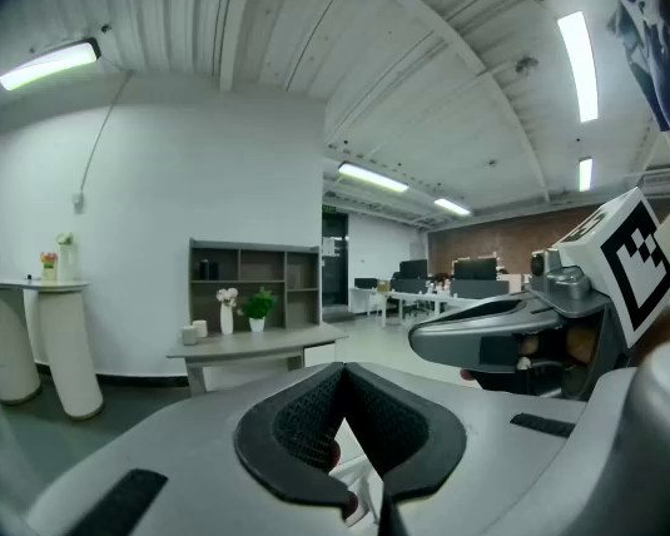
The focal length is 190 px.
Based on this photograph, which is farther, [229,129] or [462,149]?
[462,149]

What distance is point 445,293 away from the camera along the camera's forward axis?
262.0cm

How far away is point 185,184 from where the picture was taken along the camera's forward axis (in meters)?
1.073

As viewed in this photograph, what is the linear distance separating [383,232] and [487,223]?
9.565 feet

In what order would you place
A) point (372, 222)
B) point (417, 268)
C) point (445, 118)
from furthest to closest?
point (372, 222), point (417, 268), point (445, 118)

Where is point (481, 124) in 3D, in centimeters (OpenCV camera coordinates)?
(176.3, -175.0, 161.3)

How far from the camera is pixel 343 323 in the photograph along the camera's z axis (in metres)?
4.039

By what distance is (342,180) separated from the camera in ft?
10.628

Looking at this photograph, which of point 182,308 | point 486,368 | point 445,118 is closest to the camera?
point 486,368

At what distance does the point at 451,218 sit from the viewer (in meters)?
4.960

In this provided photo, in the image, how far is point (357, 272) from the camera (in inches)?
188.79

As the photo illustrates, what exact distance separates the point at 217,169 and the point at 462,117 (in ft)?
8.459

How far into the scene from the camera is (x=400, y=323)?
3.960m

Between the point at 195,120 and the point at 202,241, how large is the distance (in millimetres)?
1022

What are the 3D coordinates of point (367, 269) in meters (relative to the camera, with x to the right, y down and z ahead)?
(0.858, 0.049, 4.924)

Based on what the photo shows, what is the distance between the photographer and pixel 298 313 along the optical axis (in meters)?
1.433

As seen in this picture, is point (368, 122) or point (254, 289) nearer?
point (254, 289)

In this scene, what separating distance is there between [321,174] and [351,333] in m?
2.784

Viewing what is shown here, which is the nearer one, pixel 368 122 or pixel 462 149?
pixel 368 122

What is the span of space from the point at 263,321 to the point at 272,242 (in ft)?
1.894

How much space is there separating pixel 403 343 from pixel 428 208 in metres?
3.515

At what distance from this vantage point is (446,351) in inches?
3.84

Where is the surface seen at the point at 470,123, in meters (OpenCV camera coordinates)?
(1.610, -1.745, 1.645)
